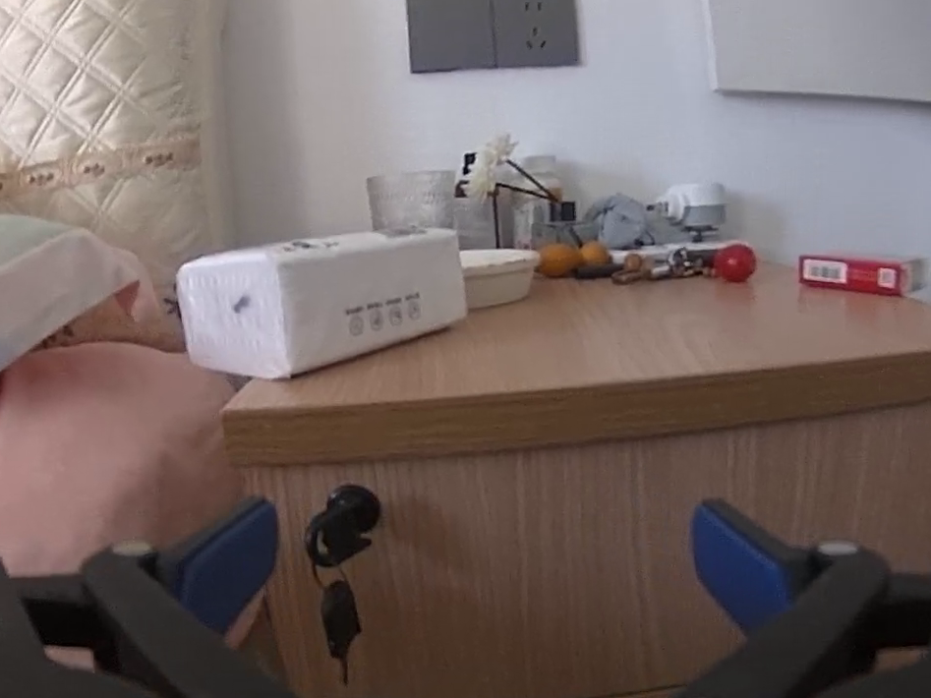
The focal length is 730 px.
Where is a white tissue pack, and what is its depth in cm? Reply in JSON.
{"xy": [293, 308], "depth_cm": 31.8}
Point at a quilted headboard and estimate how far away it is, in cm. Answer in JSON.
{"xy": [69, 1], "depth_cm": 51.7}
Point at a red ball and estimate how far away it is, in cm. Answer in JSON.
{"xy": [735, 263], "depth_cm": 52.4}
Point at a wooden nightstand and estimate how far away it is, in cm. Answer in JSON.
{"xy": [539, 449], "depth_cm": 30.1}
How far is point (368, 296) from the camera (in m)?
0.357
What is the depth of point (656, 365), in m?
0.314
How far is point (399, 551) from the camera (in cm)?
30.8
